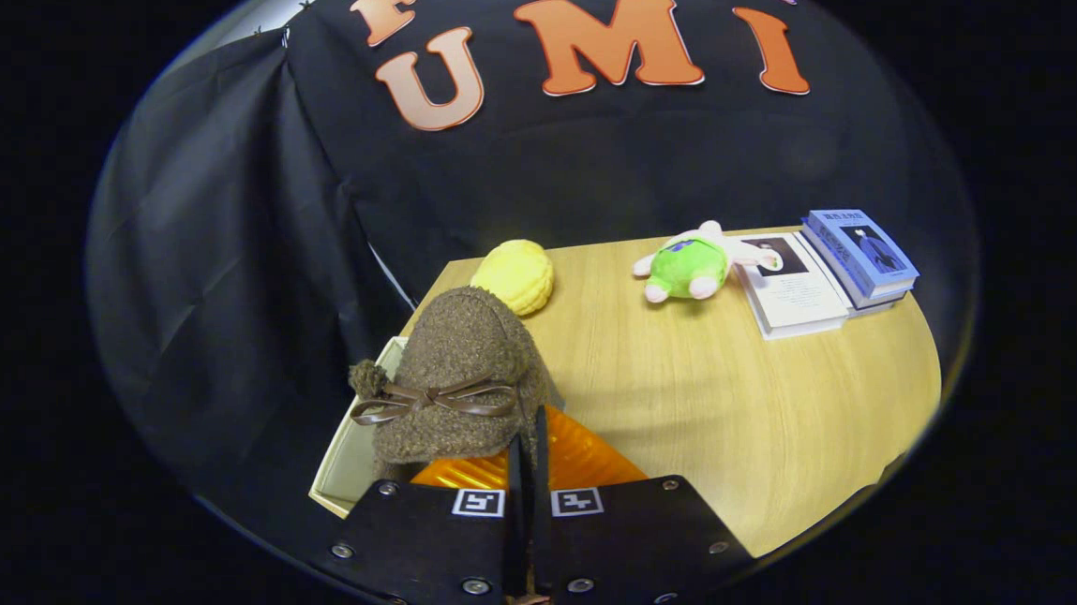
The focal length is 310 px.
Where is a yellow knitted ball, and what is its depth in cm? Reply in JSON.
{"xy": [516, 276], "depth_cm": 52.4}
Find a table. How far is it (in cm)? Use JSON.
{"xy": [717, 399], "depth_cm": 31.8}
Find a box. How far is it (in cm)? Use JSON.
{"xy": [347, 464], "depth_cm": 24.1}
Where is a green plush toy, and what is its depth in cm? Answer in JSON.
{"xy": [695, 262], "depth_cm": 40.3}
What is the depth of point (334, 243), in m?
0.82
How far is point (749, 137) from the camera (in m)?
0.49
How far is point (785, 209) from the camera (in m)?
0.57
